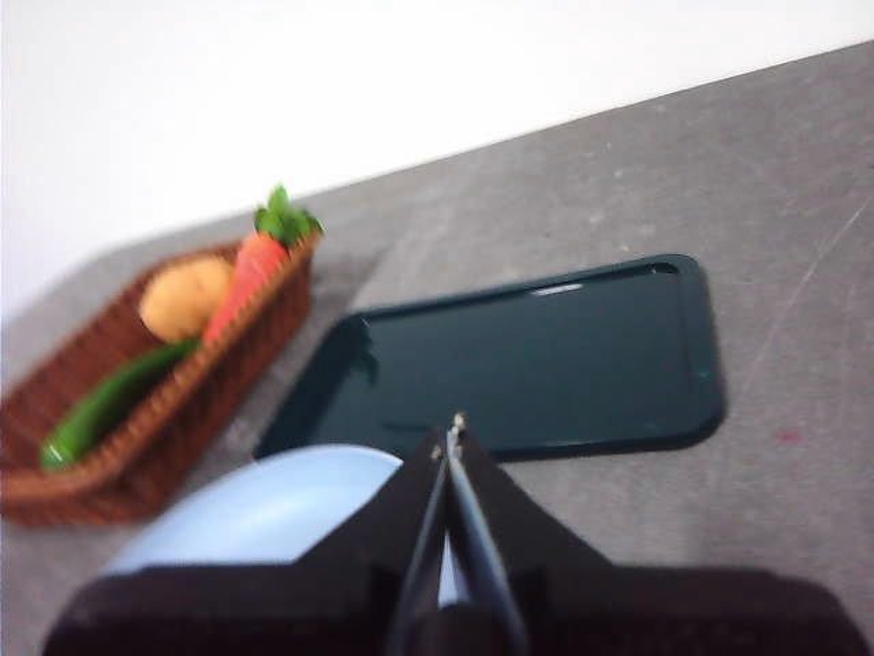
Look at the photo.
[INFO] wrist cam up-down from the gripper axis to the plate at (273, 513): down by 13.9 cm
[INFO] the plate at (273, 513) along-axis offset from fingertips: 16.6 cm
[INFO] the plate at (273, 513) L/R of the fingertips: left
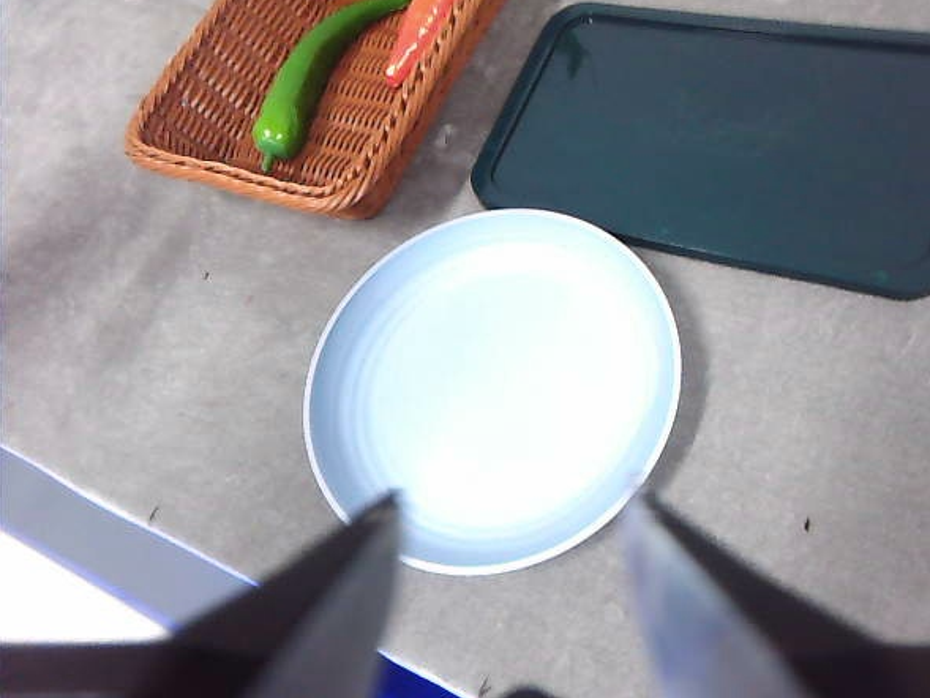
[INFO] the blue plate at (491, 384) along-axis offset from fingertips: 25.2 cm
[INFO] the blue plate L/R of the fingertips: left
